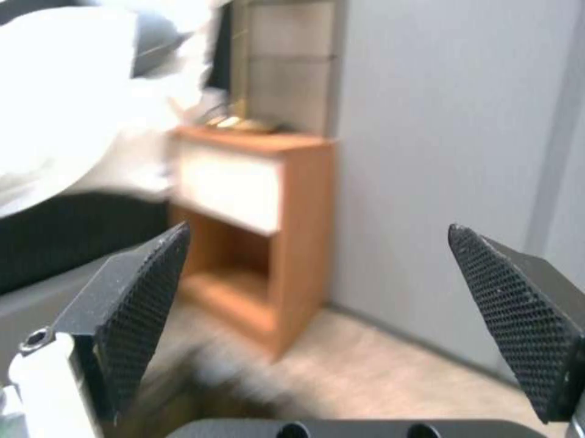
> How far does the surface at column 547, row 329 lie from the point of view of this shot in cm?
7.6 cm
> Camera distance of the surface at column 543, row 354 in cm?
7.8 cm
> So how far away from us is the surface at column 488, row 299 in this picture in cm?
9.8 cm
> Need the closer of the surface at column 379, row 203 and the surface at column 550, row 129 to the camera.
the surface at column 550, row 129
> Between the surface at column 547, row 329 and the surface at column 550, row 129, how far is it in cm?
79.9 cm
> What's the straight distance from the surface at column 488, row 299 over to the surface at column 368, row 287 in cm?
88.7 cm
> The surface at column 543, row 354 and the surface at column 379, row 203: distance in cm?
83.1 cm
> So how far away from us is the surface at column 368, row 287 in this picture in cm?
95.5 cm
